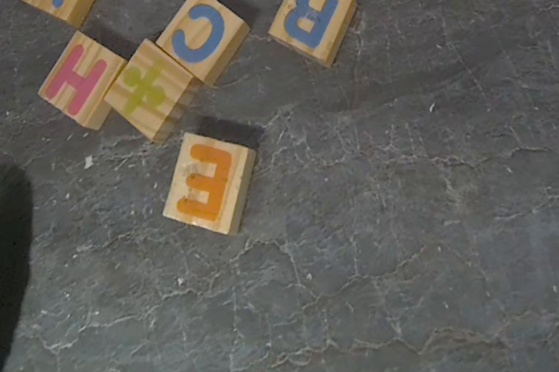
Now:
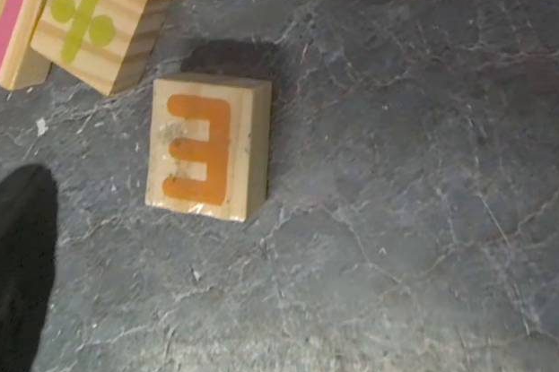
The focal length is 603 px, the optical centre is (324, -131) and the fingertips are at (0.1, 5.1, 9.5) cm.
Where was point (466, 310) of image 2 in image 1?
[356, 322]
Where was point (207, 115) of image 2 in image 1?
[216, 160]
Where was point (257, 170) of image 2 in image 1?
[240, 205]
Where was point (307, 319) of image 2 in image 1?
[251, 319]
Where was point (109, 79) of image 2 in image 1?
[154, 128]
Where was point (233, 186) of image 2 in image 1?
[224, 209]
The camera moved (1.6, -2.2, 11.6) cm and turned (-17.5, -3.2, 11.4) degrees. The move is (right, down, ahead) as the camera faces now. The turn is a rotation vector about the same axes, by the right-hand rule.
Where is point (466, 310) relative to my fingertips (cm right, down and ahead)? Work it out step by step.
Same point in image 1: (356, 322)
Lens distortion: small
Without the rotation = (356, 322) rotated by (17.5, 3.2, -11.4) degrees = (442, 69)
Disparity in y = 69 - 310 = -241 px
Pixels from centre = 69 - (-131) = 200 px
Depth = (focal length × move down - pixels from centre × move ahead) / disparity = (603 × (-2.2) - 200 × 11.6) / (-241) = (-1326.6 - 2320) / (-241) = -3646.6 / (-241) = 15.1 cm
Right of the camera ≈ 3.6 cm
Down from the camera ≈ 10.3 cm
From the fingertips = (right, down, depth) - fingertips = (3.6, 10.3, 15.1) - (0.1, 5.1, 9.5) = (3.5, 5.2, 5.6) cm
Between the fingers? no
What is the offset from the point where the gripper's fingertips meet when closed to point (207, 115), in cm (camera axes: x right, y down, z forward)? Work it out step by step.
Same point in image 1: (216, 160)
Lens distortion: small
Without the rotation = (216, 160) rotated by (17.5, 3.2, -11.4) degrees = (295, -33)
Disparity in y = -33 - 115 = -148 px
Pixels from centre = -33 - (-131) = 98 px
Depth = (focal length × move down - pixels from centre × move ahead) / disparity = (603 × (-2.2) - 98 × 11.6) / (-148) = (-1326.6 - 1136.8) / (-148) = -2463.4 / (-148) = 16.6 cm
Right of the camera ≈ -3.2 cm
Down from the camera ≈ 6.4 cm
From the fingertips = (right, down, depth) - fingertips = (-3.2, 6.4, 16.6) - (0.1, 5.1, 9.5) = (-3.3, 1.3, 7.1) cm
Between the fingers? no
